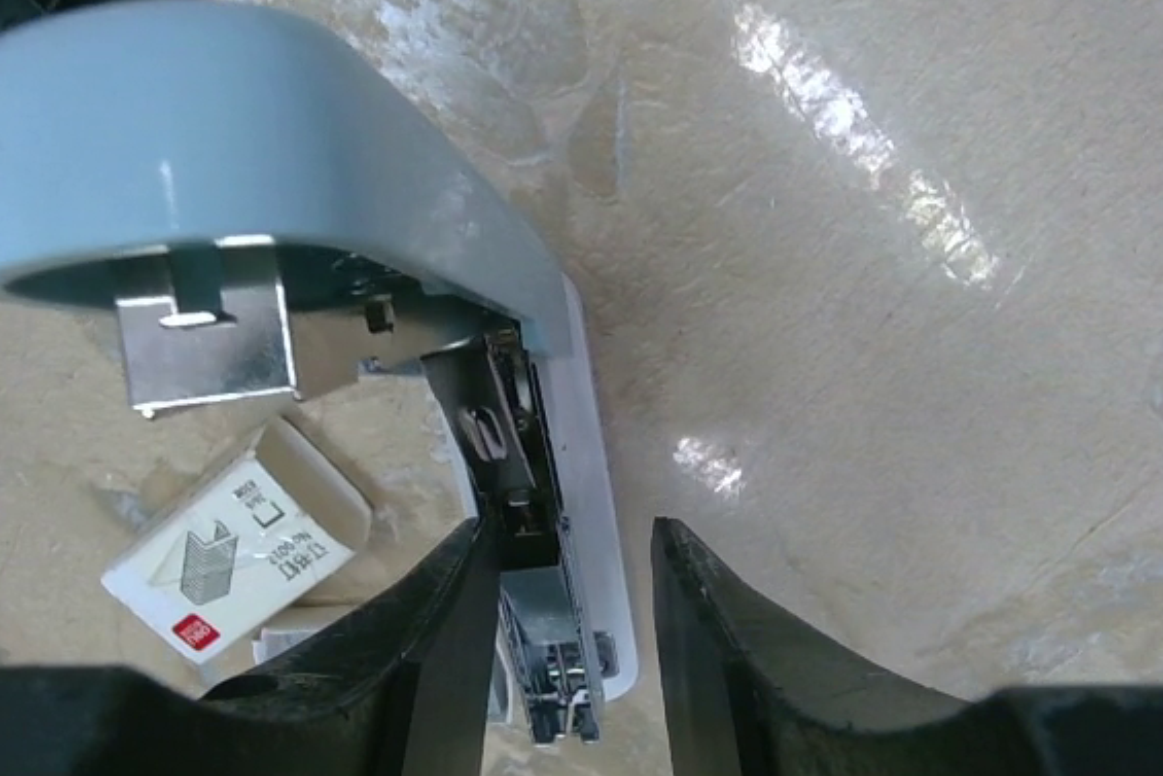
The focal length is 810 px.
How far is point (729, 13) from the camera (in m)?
0.14
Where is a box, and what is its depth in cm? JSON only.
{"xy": [270, 519], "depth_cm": 16.7}
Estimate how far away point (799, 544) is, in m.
0.18
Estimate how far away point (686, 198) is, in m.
0.15
